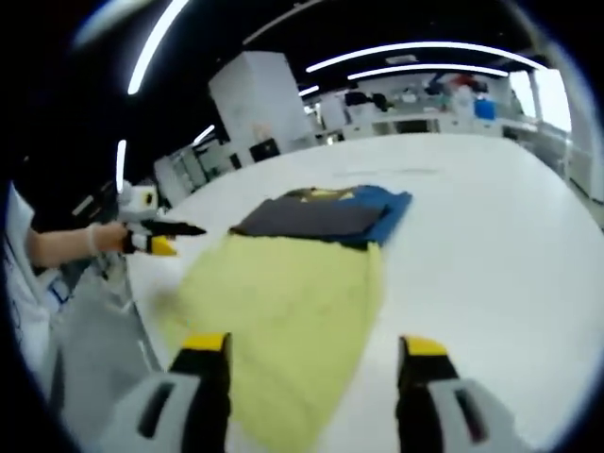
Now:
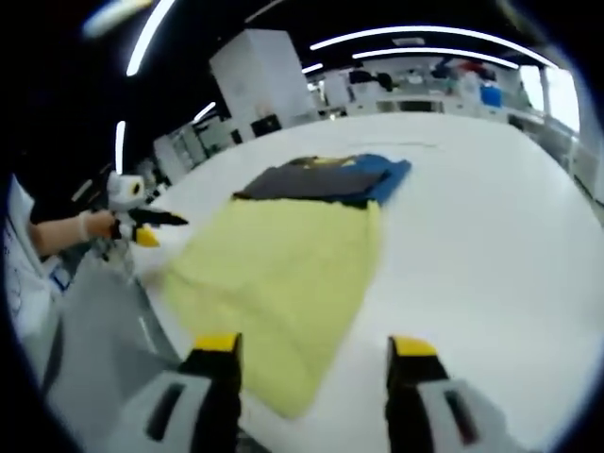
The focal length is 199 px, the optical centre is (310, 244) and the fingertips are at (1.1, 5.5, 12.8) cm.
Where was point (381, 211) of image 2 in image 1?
[382, 253]
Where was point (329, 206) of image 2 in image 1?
[328, 246]
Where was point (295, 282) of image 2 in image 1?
[293, 332]
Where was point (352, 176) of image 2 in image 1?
[351, 212]
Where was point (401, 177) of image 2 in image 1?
[402, 212]
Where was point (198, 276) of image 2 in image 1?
[195, 317]
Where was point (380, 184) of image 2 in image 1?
[381, 221]
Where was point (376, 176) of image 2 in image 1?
[375, 213]
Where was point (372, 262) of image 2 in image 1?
[372, 311]
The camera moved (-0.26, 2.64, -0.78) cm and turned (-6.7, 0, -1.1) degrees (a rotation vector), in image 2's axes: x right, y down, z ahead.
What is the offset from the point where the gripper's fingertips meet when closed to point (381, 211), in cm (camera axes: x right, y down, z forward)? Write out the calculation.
In image 1: (382, 253)
Lens distortion: too large to triangulate
Estimated depth ≈ 24.4 cm
Right of the camera ≈ 9.2 cm
Down from the camera ≈ -4.2 cm
Offset = (right, down, depth) - fingertips = (9.2, -4.2, 24.4) - (1.1, 5.5, 12.8) = (8.1, -9.7, 11.6) cm
Between the fingers? no
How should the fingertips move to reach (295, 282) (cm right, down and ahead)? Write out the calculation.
In image 1: (293, 332)
Lens distortion: too large to triangulate
Estimated depth ≈ 19.9 cm
Right of the camera = (x - centre x) * depth / focal length = (295 - 310) * 19.9 / 199 = -1.5 cm
Down from the camera = (y - centre y) * depth / focal length = (282 - 244) * 19.9 / 199 = 3.8 cm
Offset = (right, down, depth) - fingertips = (-1.5, 3.8, 19.9) - (1.1, 5.5, 12.8) = (-2.6, -1.7, 7.1) cm
Between the fingers? no
